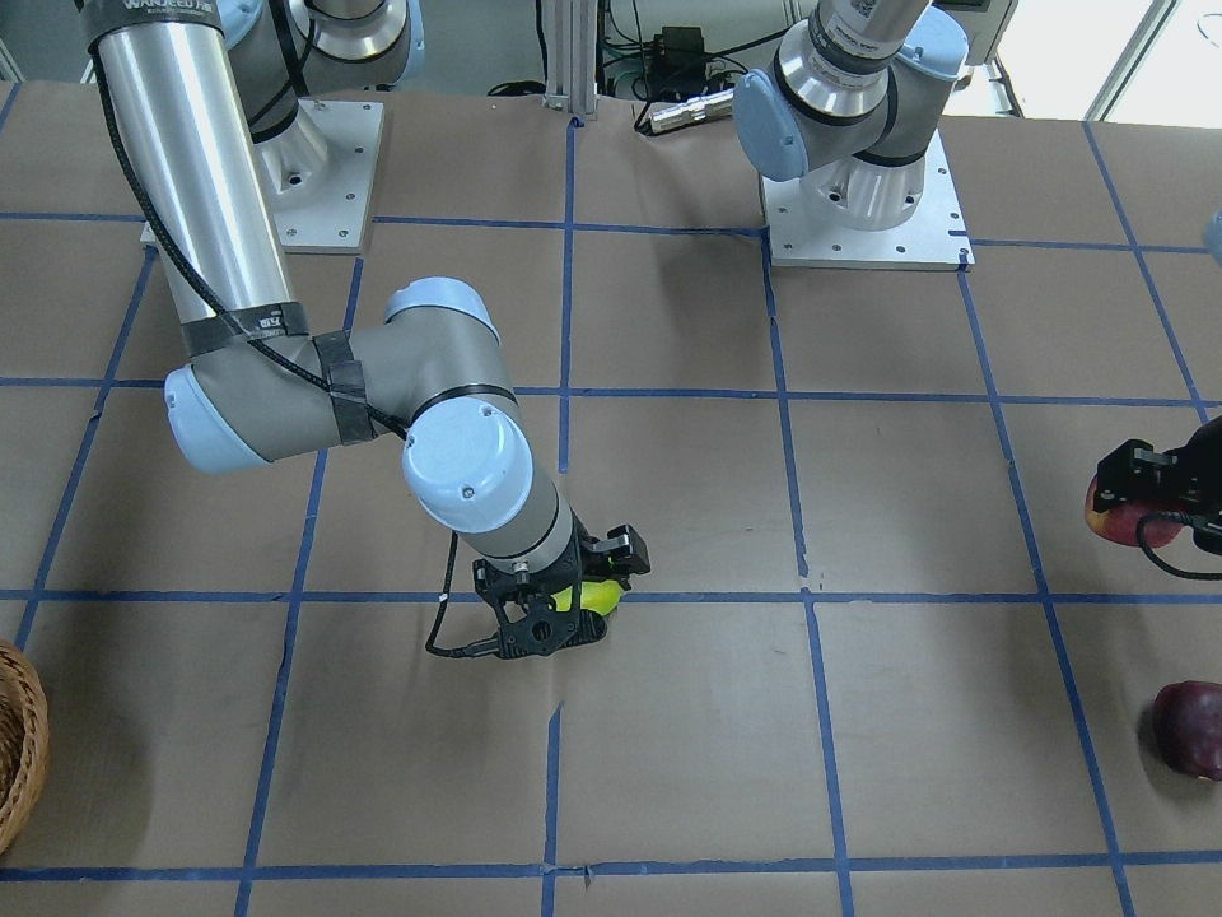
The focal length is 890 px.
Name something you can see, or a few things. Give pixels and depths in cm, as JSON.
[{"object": "dark red apple", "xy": [1204, 727], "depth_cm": 75.1}, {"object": "aluminium frame post", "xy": [569, 26], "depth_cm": 108.8}]
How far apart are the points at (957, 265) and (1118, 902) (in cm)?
70.1
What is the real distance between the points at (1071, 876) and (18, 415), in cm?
109.7
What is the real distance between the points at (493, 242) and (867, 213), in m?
0.456
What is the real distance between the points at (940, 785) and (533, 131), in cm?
90.7
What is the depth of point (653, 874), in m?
0.738
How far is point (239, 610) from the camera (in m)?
0.832
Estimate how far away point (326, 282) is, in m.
1.036
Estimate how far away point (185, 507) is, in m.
0.877
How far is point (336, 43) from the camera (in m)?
0.901
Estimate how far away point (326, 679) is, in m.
0.803
